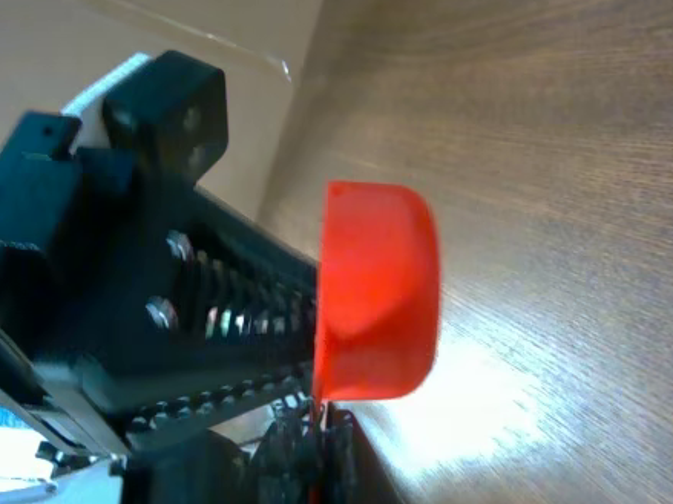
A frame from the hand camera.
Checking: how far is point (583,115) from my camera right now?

The depth is 27.2 centimeters.

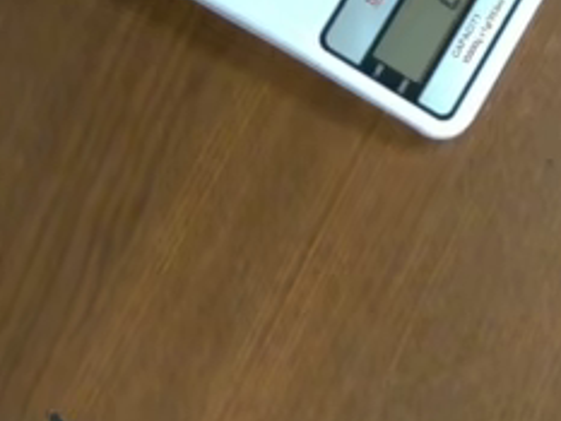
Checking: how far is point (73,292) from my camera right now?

The depth is 31.3 centimeters.

